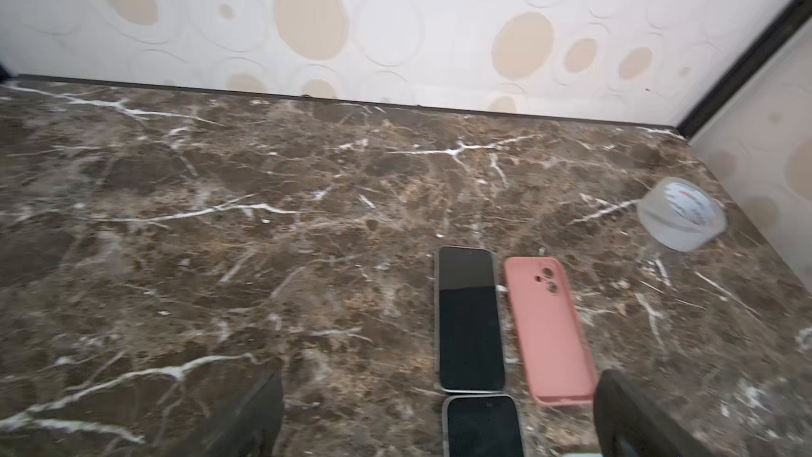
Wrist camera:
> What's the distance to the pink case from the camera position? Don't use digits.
Thirty-three centimetres
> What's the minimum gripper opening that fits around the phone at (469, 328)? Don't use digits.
Seven centimetres
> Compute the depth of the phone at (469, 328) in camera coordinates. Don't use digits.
Thirty-three centimetres
